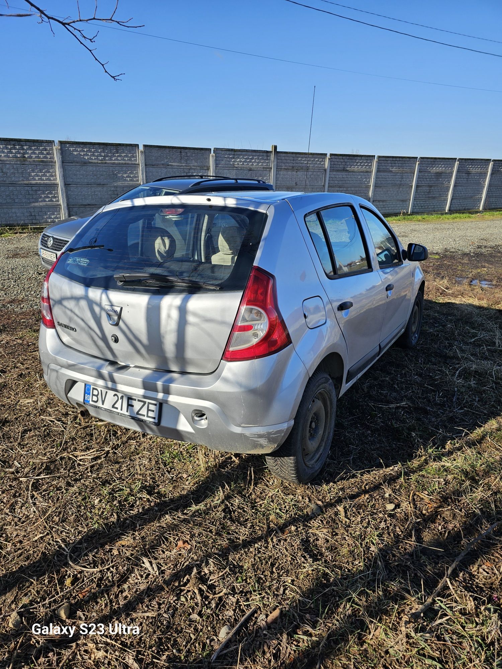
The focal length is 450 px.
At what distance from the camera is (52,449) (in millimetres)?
2979

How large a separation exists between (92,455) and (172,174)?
13.3 meters

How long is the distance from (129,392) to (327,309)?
1219 millimetres

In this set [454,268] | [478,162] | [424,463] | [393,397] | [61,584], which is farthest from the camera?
[478,162]

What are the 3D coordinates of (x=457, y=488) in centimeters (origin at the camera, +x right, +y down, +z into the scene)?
(125, 94, 271)

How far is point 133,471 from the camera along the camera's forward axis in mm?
2795

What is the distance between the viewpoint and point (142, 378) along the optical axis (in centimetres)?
237

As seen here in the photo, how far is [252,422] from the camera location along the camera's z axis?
2229 millimetres

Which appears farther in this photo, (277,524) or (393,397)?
(393,397)

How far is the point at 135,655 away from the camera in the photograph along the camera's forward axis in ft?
5.73

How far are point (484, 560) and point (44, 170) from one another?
13981 millimetres

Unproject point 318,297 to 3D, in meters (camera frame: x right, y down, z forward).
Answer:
(0.39, -0.21, 2.57)

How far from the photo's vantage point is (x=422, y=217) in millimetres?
20484

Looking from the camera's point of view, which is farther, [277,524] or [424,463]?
[424,463]

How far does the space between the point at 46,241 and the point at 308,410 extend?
583 cm

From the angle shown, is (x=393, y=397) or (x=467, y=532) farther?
(x=393, y=397)

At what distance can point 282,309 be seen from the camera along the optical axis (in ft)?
7.36

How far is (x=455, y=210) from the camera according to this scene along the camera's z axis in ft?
74.1

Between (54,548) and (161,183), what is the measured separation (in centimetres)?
602

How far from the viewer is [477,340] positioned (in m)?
5.21

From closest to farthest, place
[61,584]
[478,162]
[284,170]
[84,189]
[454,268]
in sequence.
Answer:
[61,584]
[454,268]
[84,189]
[284,170]
[478,162]

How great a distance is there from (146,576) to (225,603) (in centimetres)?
40

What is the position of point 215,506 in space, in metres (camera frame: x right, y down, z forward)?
(-0.20, 0.97, 2.52)
